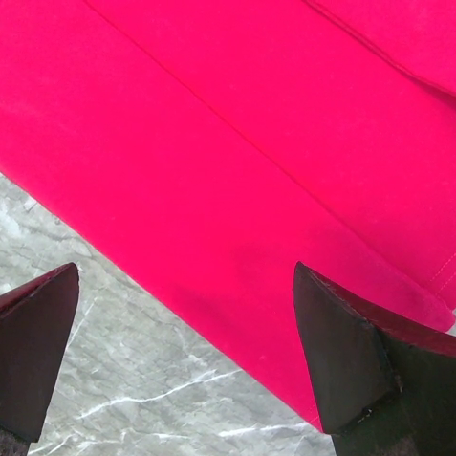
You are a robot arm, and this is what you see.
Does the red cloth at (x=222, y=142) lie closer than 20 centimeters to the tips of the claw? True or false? true
